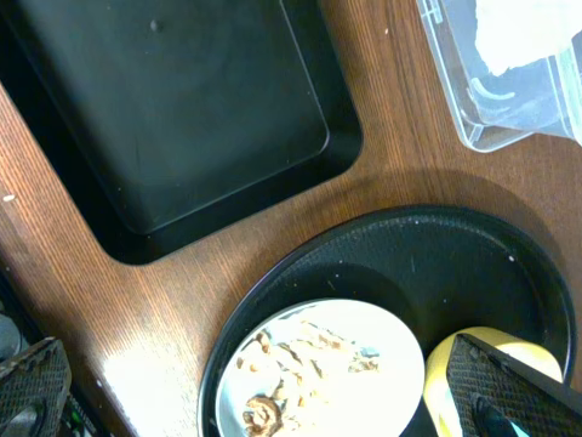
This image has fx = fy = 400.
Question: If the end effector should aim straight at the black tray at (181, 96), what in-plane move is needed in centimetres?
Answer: 5.6 cm to the left, 2.8 cm up

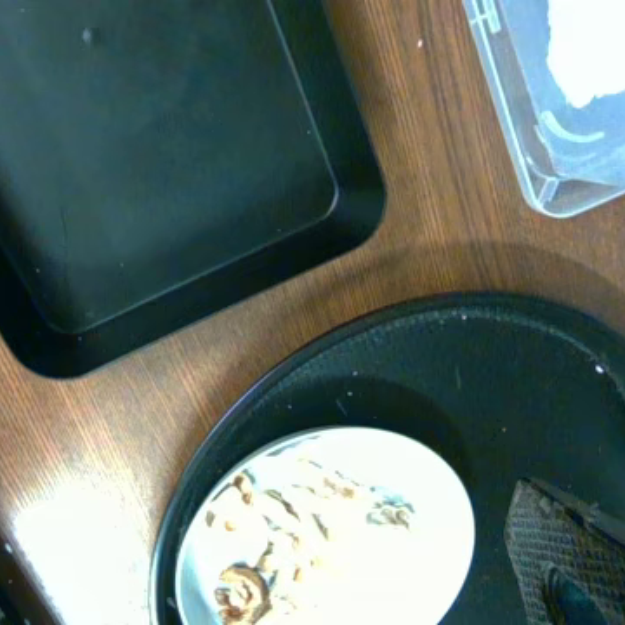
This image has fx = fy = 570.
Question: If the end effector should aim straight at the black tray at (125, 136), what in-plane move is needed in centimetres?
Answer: 5.6 cm to the left, 2.9 cm up

